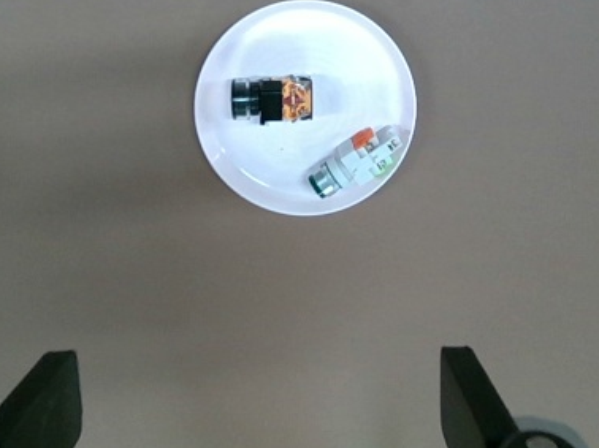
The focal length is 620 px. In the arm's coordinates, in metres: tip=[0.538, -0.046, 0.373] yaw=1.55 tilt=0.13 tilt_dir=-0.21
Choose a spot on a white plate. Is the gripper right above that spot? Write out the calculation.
White plate: at (247, 170)
Going straight down, the gripper lands at: (293, 104)
Error right in the picture: about -0.041 m
Error up in the picture: about -0.062 m
Picture right, in the arm's axes = (cos(yaw), sin(yaw)) = (cos(1.55), sin(1.55)) = (0.021, 1.000)
Picture up, in the arm's axes = (-sin(yaw), cos(yaw)) = (-1.000, 0.021)
Move = error right * picture right + error up * picture up = -0.041 * (0.021, 1.000) + (-0.062) * (-1.000, 0.021) = (0.061, -0.042) m
Goal = tip + move = (0.538, -0.046) + (0.061, -0.042) = (0.599, -0.088) m
Distance to move = sqrt(0.061^2 + (-0.042)^2) = 0.074 m
Lined up (within 0.02 m)? 0.074 >= 0.02, so no
